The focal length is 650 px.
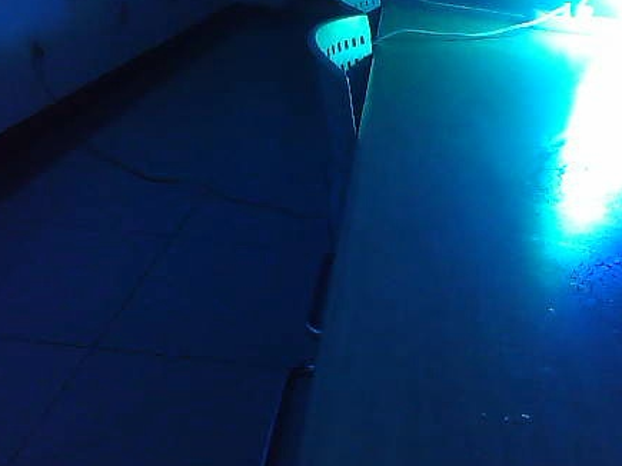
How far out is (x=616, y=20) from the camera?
1.677 m

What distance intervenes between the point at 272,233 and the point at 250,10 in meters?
3.331

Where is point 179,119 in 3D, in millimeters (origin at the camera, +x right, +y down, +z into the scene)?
(-583, -505, 2991)

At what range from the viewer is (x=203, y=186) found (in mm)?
2373

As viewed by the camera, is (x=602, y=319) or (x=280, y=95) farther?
(x=280, y=95)

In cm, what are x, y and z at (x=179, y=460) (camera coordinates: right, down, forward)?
(-24.7, 43.1, 123.2)

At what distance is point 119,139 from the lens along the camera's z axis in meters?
2.738

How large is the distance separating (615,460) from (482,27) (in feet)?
4.349

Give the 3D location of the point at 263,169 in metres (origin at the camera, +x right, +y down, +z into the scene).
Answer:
(-0.181, -0.246, 2.557)

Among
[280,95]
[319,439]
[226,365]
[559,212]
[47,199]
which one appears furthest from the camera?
[280,95]

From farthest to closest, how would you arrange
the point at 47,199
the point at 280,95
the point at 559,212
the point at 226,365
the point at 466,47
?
1. the point at 280,95
2. the point at 47,199
3. the point at 226,365
4. the point at 466,47
5. the point at 559,212

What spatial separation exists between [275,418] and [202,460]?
17.2cm

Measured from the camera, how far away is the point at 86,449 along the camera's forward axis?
1.251 m

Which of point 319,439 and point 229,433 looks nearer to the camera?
point 319,439

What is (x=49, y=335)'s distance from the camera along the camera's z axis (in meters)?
1.562

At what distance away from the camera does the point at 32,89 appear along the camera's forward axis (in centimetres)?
269.0

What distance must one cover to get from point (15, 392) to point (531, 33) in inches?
53.25

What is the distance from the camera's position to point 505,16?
64.91 inches

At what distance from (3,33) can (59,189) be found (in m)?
0.668

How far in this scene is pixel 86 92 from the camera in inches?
120.19

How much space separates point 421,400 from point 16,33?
2632 millimetres

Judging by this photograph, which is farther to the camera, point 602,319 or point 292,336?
point 292,336

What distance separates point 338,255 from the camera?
1.602 ft
